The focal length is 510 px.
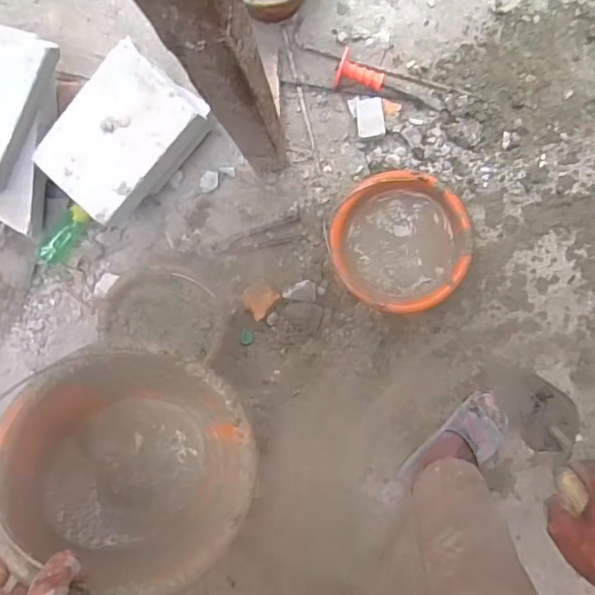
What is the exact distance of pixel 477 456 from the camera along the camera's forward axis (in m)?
1.067

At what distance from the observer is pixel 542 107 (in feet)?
3.418

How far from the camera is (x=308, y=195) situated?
1.110m

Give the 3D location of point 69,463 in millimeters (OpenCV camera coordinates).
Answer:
(-276, 201, 620)

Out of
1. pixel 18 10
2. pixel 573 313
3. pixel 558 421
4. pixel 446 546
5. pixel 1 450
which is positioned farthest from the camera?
pixel 18 10

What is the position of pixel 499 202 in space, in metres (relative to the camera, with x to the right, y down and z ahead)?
(0.422, -0.199, 1.072)

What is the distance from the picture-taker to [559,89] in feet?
3.409

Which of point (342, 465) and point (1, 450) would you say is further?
point (342, 465)

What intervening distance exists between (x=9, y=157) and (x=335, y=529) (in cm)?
105.0

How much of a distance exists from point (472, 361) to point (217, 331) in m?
0.548

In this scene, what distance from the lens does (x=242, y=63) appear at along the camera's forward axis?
53.2cm

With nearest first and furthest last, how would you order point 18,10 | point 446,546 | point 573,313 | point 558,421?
point 558,421 → point 446,546 → point 573,313 → point 18,10

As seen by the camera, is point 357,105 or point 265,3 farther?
point 357,105

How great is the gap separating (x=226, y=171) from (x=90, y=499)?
2.447 feet

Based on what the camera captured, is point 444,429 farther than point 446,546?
Yes

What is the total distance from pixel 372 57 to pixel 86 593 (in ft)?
3.485

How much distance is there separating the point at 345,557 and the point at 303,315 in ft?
1.861

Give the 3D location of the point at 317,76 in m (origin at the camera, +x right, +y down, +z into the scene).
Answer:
(0.042, -0.475, 1.102)

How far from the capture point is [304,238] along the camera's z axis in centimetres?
111.8

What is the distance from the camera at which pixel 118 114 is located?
97.9cm

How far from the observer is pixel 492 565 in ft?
2.385

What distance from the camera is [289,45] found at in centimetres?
110.6

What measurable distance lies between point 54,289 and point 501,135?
1.056 meters
